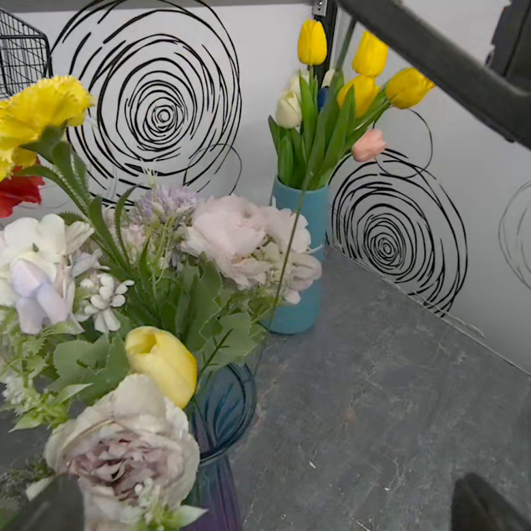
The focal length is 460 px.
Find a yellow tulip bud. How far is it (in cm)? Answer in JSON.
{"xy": [162, 358], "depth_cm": 21.4}
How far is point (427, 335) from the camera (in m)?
0.696
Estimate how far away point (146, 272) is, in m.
0.285
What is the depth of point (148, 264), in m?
0.291
